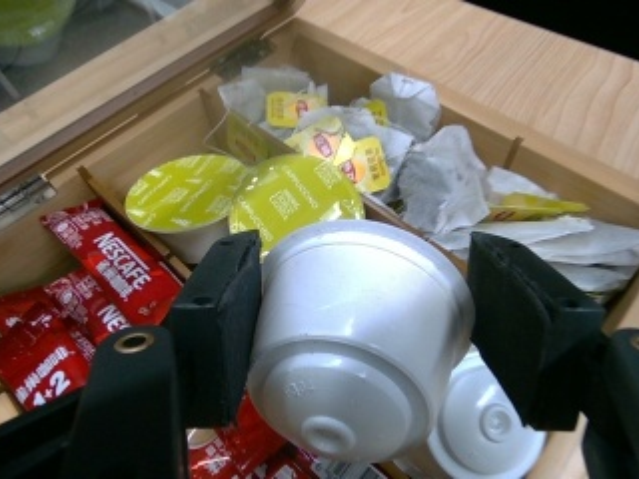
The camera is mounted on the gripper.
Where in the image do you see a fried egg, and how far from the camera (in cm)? This image doesn't seem to have a fried egg in it.
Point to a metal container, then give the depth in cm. I'd need a view that shows the metal container, and this one doesn't.
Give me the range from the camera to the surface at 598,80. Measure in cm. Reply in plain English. The range from the camera to the surface at 598,80 is 31.9 centimeters.
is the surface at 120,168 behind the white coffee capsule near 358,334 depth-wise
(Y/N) Y
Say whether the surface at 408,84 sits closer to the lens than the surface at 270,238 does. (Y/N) N
